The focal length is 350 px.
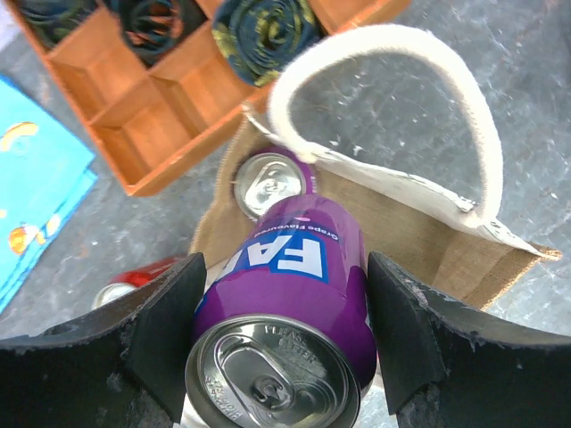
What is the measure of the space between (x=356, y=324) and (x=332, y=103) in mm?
303

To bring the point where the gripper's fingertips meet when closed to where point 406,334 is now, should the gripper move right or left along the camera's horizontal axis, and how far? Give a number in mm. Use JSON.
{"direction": "right", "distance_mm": 33}

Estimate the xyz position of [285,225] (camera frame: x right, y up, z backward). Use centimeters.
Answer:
(-0.2, -0.5, -13.9)

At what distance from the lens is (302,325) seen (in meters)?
0.10

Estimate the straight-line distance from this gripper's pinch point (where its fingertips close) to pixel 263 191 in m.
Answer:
0.13

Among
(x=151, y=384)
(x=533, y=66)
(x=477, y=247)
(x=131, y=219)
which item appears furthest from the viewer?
(x=131, y=219)

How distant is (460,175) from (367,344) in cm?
29.9

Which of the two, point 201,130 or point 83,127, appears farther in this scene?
point 83,127

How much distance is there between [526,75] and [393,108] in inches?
5.11

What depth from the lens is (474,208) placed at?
0.21 metres

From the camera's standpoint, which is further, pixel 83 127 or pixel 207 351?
pixel 83 127

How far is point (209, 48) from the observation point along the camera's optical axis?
0.36 meters

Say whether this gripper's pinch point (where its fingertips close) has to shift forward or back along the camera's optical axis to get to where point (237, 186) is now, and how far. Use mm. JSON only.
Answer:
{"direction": "forward", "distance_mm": 121}

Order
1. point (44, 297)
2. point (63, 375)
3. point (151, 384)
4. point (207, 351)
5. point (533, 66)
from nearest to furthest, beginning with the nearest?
point (63, 375)
point (151, 384)
point (207, 351)
point (533, 66)
point (44, 297)

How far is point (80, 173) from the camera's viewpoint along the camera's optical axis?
41.5 centimetres

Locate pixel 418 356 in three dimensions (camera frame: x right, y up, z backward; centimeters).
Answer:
(3.1, -3.4, -8.3)

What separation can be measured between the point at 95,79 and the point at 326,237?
39.9 cm

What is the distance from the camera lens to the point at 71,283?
43.1 cm

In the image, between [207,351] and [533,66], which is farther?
[533,66]

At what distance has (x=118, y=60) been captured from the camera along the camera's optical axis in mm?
397

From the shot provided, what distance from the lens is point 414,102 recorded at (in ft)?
1.16

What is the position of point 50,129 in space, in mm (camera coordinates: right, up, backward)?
(-291, 101, -416)

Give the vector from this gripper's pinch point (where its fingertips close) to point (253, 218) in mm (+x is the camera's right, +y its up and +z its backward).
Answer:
(-27, 15, -125)

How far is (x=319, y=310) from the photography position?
99 millimetres

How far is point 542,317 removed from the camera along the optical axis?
1.145ft

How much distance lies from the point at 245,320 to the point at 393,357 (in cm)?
4.5

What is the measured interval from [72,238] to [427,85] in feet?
1.46
